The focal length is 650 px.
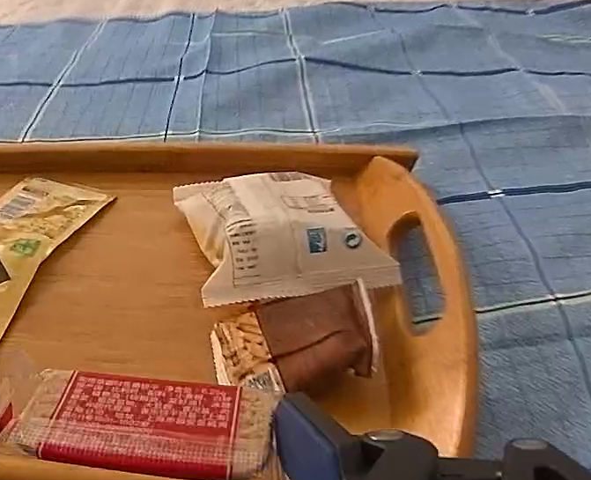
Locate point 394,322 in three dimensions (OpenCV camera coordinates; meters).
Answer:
(0.046, 0.037, 0.297)

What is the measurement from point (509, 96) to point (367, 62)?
0.431ft

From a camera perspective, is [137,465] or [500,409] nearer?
[137,465]

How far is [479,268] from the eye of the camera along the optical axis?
1.142 ft

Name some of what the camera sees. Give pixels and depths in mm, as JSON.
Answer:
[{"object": "wooden tray", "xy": [142, 299], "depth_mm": 311}]

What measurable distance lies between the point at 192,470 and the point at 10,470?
0.212 feet

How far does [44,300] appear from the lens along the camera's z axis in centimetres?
30.6

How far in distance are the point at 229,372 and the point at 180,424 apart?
0.119ft

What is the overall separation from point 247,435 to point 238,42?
0.469m

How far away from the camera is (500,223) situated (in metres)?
0.381

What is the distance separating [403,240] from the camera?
1.150ft

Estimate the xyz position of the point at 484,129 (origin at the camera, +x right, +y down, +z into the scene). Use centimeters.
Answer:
(14.3, -7.9, 47.0)

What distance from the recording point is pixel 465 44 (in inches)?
25.03

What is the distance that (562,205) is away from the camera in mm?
396

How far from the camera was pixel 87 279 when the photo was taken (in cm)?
32.1

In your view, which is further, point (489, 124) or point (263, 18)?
point (263, 18)

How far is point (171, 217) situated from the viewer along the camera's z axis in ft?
1.202

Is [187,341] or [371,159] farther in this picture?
[371,159]
